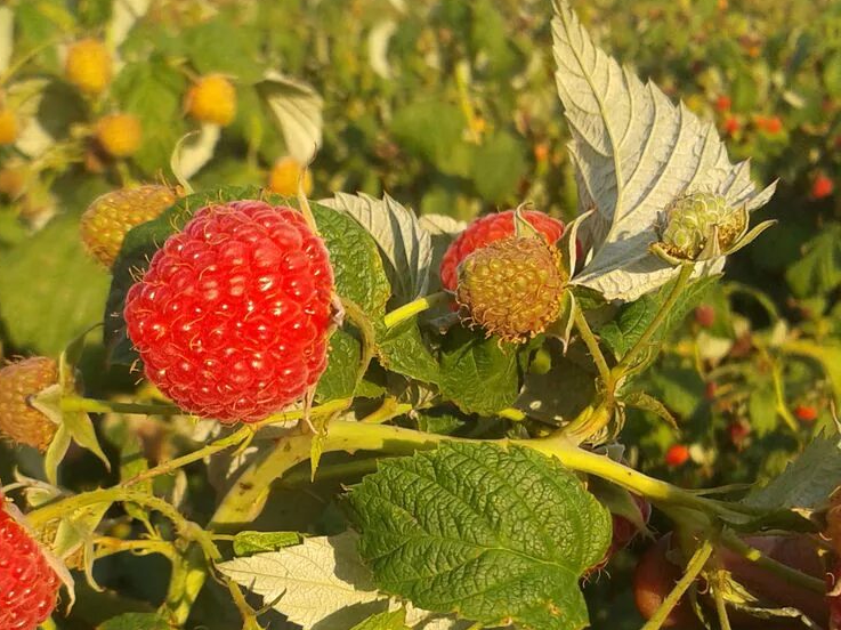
The camera is separated from the green leaf @ column 633, row 161 by 0.162 meters.
The camera is separated from the serrated leaf @ column 354, row 596 by 0.153 meters.
The ripe red raspberry @ column 234, row 313 lies at roughly 0.135 meters from the camera.
In terms of distance to the camera, between the spot at column 244, row 240 and the spot at column 541, row 381 the larger belongs to the spot at column 541, row 381.
The spot at column 224, row 295 sits 0.135 meters from the camera.
